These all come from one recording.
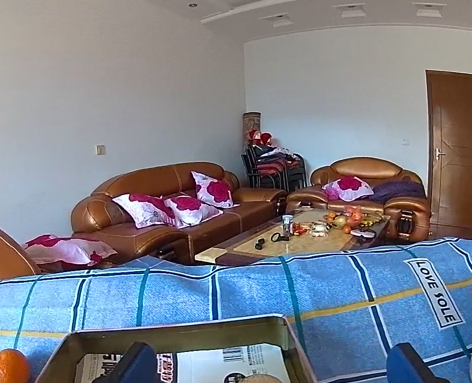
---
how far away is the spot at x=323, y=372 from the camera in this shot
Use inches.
8.7 inches

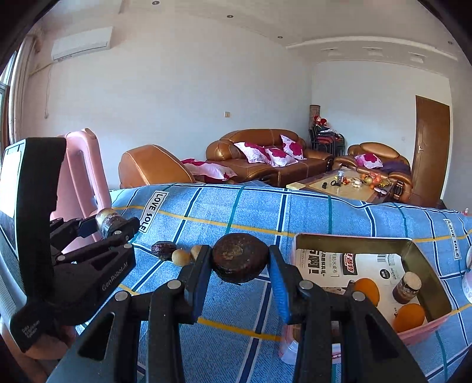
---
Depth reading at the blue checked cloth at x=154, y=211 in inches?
12.6 inches

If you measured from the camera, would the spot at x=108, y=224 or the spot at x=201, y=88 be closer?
The spot at x=108, y=224

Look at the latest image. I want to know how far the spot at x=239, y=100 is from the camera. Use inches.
101.0 inches

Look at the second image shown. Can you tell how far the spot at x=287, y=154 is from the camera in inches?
98.0 inches

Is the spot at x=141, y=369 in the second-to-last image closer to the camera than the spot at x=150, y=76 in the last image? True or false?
True

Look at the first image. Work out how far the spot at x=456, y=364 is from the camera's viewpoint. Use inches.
7.6 inches

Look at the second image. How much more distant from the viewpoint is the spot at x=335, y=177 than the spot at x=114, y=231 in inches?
60.4 inches

